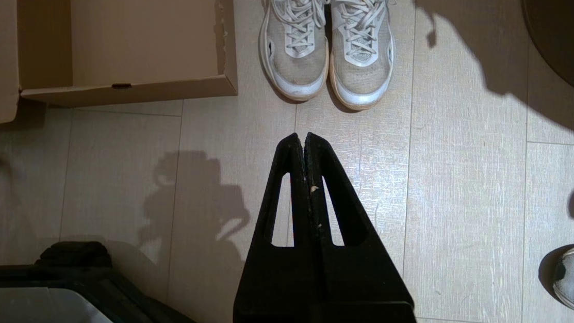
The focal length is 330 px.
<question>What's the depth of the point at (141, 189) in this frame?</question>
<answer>I'd say 0.590 meters.</answer>
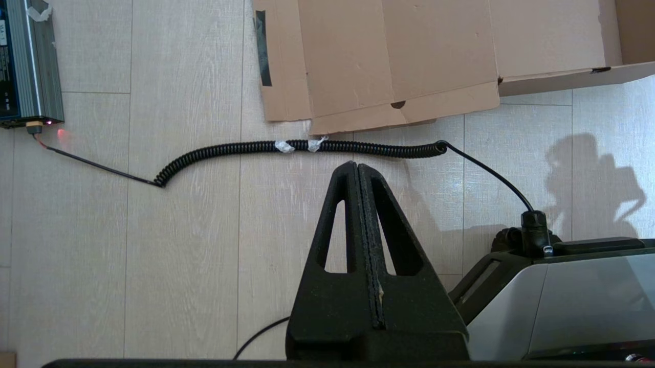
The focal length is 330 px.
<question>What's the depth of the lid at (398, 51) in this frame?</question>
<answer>I'd say 0.550 meters.</answer>
